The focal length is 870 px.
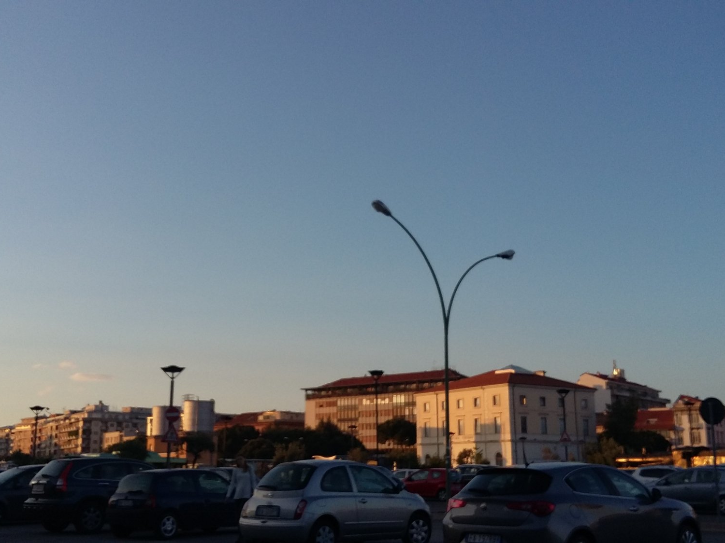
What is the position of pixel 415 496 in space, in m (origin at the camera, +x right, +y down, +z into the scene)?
(0.97, 4.13, 15.95)

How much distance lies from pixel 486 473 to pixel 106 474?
11.9 meters

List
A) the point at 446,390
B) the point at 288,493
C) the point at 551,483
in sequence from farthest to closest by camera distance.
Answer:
the point at 446,390
the point at 288,493
the point at 551,483

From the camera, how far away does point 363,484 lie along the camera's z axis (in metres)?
15.0

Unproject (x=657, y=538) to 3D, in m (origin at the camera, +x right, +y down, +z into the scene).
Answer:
(4.03, 3.66, 12.04)

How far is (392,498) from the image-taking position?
15.3 metres

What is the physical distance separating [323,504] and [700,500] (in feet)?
54.8

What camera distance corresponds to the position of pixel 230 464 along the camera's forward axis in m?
73.3

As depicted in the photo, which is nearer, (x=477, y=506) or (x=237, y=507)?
(x=477, y=506)

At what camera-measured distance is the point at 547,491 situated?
36.0ft

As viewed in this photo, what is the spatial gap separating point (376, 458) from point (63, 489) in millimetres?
44760

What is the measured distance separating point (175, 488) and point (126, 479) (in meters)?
1.11

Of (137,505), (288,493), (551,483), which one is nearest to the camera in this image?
(551,483)

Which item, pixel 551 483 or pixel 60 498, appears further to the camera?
pixel 60 498

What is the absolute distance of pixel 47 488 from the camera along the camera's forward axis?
1984cm

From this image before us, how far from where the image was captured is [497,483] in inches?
453

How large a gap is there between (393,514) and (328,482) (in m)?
1.58

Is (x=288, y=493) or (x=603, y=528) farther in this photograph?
(x=288, y=493)

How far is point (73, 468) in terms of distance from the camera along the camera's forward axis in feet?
66.3

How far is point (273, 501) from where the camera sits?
14183mm

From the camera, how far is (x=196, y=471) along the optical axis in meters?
18.9

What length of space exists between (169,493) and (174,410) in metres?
8.01

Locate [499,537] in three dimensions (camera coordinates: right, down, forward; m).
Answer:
(1.70, 3.32, 10.90)
